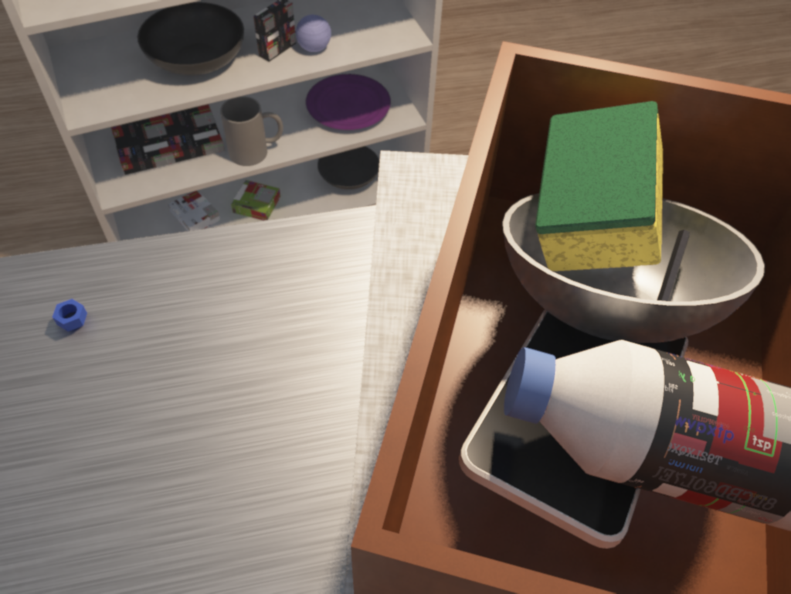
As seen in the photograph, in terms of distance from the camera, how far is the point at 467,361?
1.452 feet

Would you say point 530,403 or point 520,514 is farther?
point 520,514

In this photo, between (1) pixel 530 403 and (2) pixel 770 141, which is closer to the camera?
(1) pixel 530 403

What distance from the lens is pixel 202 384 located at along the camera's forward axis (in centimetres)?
43.3

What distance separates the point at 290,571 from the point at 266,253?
20.5 centimetres

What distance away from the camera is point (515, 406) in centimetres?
30.8

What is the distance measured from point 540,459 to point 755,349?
0.200m

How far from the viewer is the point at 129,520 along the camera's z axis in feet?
1.265

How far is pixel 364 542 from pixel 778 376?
0.907ft

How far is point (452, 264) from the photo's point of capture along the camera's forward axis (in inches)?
13.22

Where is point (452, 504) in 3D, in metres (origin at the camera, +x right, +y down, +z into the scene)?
(0.030, 0.108, 0.392)

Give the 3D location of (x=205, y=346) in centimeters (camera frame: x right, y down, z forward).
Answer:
(-11.4, 2.9, 44.8)

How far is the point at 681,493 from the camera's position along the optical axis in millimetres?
304

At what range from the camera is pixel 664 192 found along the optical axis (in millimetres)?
477

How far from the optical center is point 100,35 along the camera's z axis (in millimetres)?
1389

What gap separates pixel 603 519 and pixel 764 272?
24.7 cm

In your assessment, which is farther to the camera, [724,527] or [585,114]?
[585,114]
